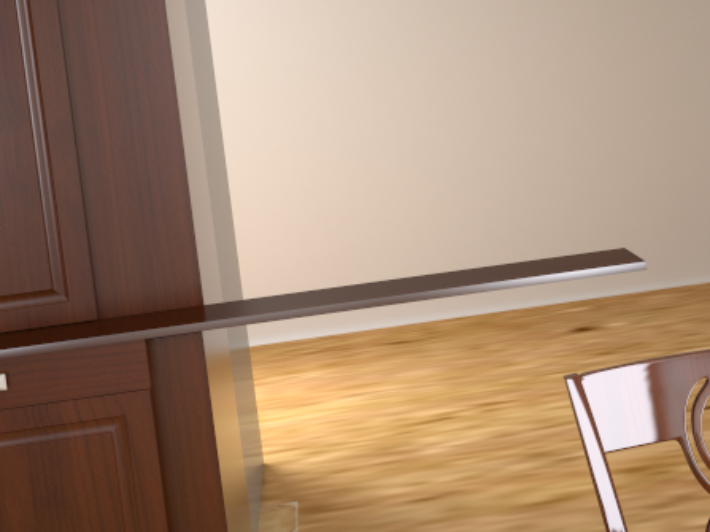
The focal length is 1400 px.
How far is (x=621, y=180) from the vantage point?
6.53 metres

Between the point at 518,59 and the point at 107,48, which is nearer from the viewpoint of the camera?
the point at 107,48

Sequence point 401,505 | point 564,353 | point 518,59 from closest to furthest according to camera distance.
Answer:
1. point 401,505
2. point 564,353
3. point 518,59

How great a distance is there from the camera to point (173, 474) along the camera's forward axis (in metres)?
3.07

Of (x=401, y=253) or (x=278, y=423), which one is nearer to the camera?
(x=278, y=423)

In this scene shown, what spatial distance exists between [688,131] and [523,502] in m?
3.00

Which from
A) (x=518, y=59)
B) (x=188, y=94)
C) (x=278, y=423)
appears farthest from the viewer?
(x=518, y=59)

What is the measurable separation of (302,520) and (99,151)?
4.91ft

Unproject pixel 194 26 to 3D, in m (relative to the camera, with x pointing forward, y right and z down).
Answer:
(3.87, -0.45, -0.66)

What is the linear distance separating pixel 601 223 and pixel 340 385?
5.47 feet

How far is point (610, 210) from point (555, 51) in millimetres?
790

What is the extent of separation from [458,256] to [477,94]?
2.48ft

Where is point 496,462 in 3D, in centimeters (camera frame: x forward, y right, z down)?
(440, 44, 60)

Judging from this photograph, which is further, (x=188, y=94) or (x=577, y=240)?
(x=577, y=240)

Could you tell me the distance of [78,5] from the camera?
3.03m

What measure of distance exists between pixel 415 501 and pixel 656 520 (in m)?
0.74

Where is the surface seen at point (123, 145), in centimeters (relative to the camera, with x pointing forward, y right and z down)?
(308, -50, -26)

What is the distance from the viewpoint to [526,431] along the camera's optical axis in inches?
184

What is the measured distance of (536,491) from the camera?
4.10 meters

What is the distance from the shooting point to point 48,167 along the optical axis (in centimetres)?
306

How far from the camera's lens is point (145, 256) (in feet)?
10.2

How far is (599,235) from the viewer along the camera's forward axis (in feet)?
21.5

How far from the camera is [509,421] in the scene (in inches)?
190
